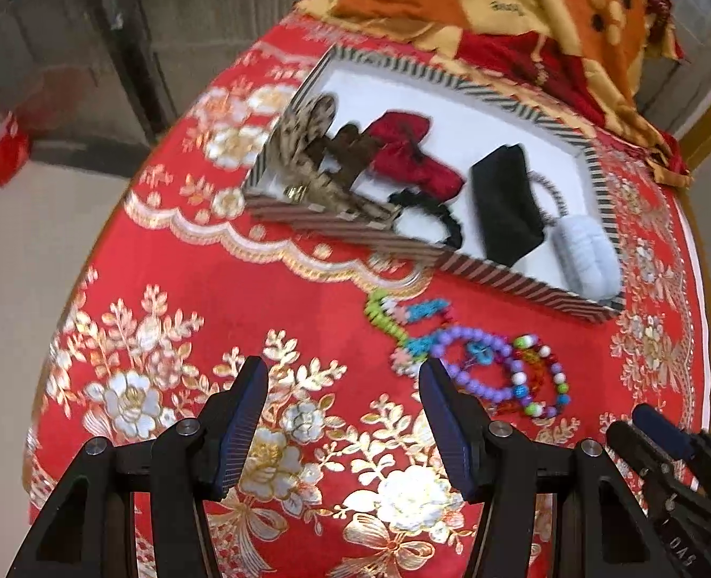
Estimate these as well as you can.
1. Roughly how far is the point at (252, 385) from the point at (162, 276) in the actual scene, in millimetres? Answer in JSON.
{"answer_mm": 166}
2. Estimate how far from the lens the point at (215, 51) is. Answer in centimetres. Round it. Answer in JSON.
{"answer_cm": 72}
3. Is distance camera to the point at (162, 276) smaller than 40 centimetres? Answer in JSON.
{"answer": true}
